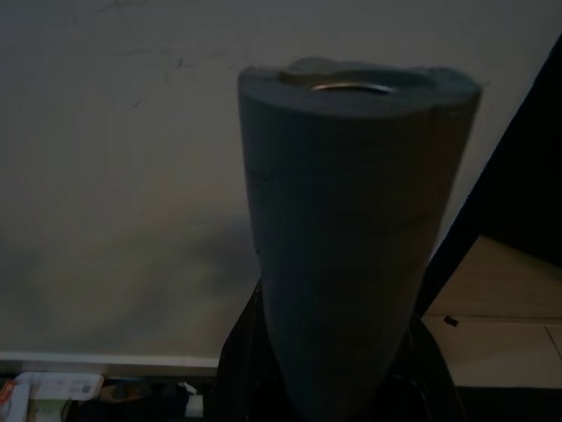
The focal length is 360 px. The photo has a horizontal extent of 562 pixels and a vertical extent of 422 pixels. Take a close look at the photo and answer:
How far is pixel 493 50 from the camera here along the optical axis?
24.4cm

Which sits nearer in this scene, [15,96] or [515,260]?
[15,96]

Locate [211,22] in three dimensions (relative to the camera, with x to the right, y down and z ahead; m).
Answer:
(-0.049, -0.124, 0.232)

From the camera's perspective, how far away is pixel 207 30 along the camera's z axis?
9.27 inches

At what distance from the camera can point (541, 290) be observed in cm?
85.7

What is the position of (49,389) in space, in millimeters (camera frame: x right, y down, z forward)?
(-411, 313, 606)

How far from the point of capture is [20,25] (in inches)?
9.04

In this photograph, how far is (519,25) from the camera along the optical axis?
0.759ft

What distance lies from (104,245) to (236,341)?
14.39 inches

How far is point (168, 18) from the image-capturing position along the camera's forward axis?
0.753 ft

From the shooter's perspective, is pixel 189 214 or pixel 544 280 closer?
pixel 189 214

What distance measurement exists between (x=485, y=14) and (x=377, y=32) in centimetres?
6.9

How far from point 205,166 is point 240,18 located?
12.8 cm

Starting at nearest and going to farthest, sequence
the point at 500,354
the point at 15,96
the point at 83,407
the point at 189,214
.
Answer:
1. the point at 15,96
2. the point at 189,214
3. the point at 83,407
4. the point at 500,354

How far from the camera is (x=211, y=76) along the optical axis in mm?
258

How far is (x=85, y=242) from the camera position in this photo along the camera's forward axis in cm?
38.2

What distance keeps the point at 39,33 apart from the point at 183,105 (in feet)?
0.334

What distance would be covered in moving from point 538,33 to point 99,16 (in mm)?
292

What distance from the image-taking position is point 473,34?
0.235 metres

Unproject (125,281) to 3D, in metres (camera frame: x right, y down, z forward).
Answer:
(-0.199, 0.089, 0.435)

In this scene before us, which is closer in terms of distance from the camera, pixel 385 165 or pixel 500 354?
pixel 385 165

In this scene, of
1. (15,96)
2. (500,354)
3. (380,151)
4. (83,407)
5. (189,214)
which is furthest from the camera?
(500,354)

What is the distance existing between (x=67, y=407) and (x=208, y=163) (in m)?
0.568
